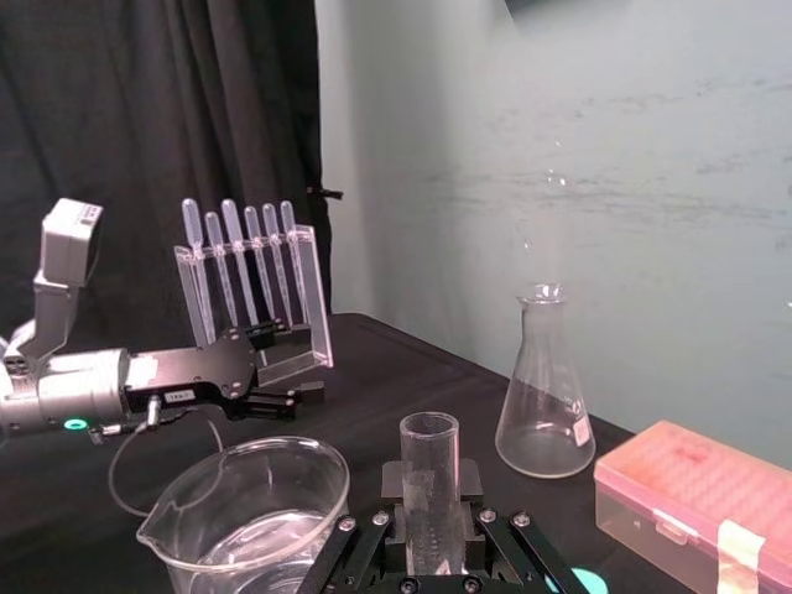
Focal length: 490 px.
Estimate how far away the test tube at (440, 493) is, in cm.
14.9
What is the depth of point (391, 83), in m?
1.08
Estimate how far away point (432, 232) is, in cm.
110.2
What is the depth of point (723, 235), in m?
0.59
